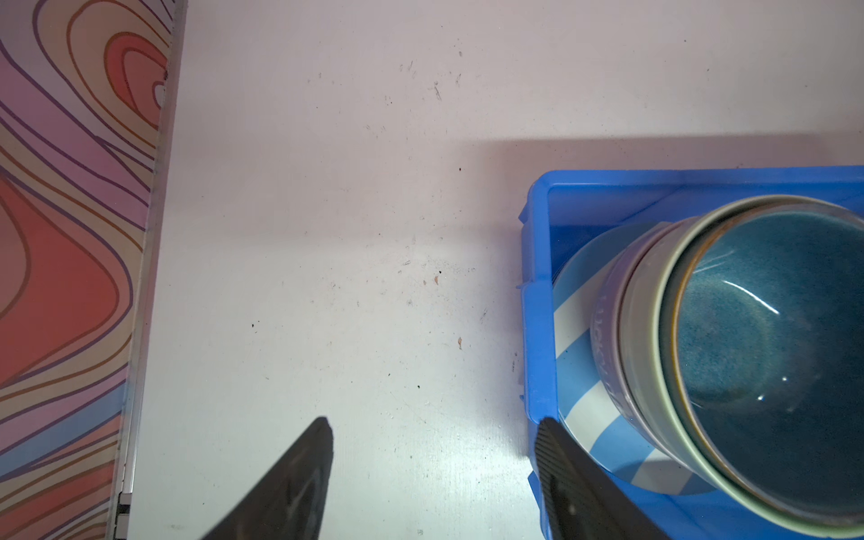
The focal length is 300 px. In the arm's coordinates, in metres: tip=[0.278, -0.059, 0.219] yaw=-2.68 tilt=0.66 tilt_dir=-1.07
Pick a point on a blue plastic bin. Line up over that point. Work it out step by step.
Blue plastic bin: pixel (580, 203)
Going straight down, the gripper lands at: (438, 363)
Gap right in the image ≈ 0.119 m
Gap up in the image ≈ 0.126 m
Image right, in the arm's axes = (cos(yaw), sin(yaw)) = (cos(-2.68), sin(-2.68)) = (-0.895, -0.445)
Image up, in the arm's axes = (-sin(yaw), cos(yaw)) = (0.445, -0.895)
Move = gap right × image right + gap up × image up = 0.119 × (-0.895, -0.445) + 0.126 × (0.445, -0.895) = (-0.050, -0.166) m
New position = tip + move = (0.278, -0.059) + (-0.050, -0.166) = (0.228, -0.225) m
Distance to move = √((-0.050)² + (-0.166)²) = 0.173 m
Already lined up (within 0.02 m)? 0.173 ≥ 0.02, so no
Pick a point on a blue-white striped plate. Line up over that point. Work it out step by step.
Blue-white striped plate: pixel (619, 448)
Going straight down, the gripper lands at: (438, 363)
Gap right in the image ≈ 0.143 m
Gap up in the image ≈ -0.057 m
Image right, in the arm's axes = (cos(yaw), sin(yaw)) = (cos(-2.68), sin(-2.68)) = (-0.895, -0.445)
Image up, in the arm's axes = (-sin(yaw), cos(yaw)) = (0.445, -0.895)
Move = gap right × image right + gap up × image up = 0.143 × (-0.895, -0.445) + (-0.057) × (0.445, -0.895) = (-0.153, -0.013) m
New position = tip + move = (0.278, -0.059) + (-0.153, -0.013) = (0.125, -0.072) m
Distance to move = √((-0.153)² + (-0.013)²) = 0.154 m
Already lined up (within 0.02 m)? 0.154 ≥ 0.02, so no
